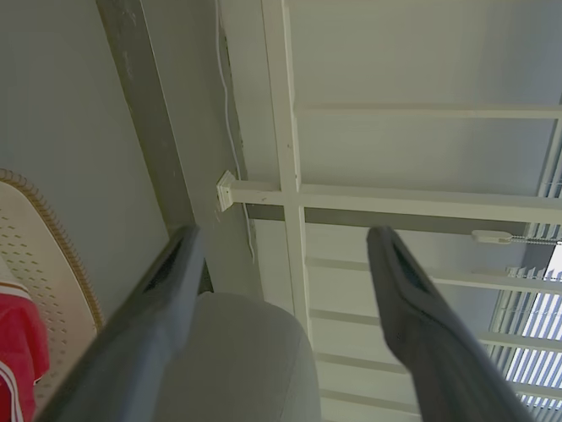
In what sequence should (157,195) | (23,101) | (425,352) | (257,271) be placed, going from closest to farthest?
(425,352) → (23,101) → (157,195) → (257,271)

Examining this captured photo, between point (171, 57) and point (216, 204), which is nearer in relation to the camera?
point (171, 57)

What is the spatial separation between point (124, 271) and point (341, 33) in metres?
0.69

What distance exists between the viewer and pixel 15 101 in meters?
0.49

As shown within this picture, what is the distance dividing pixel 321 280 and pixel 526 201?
2.235ft

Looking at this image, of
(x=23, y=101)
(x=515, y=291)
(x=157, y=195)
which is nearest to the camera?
(x=23, y=101)

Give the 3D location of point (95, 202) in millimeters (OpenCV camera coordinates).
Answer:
(-297, -14, 650)

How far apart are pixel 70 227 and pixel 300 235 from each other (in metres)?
0.52

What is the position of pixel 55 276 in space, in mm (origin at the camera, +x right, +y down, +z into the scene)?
(-241, 69, 429)

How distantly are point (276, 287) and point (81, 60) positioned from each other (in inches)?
38.17

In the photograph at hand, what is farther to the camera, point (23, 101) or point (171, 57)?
point (171, 57)

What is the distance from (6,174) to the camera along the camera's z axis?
32.9cm

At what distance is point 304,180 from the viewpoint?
3.915ft

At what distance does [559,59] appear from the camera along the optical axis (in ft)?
2.84

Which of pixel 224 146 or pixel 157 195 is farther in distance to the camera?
pixel 224 146

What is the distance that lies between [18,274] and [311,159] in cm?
82.8

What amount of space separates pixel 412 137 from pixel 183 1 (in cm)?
62.3

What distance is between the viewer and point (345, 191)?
0.90 m

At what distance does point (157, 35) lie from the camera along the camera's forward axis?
0.66 metres

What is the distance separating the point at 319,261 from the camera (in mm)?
1046

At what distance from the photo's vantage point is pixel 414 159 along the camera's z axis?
3.533ft

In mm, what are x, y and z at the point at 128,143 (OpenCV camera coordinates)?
(-270, -121, 724)

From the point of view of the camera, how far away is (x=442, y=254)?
115.9 cm
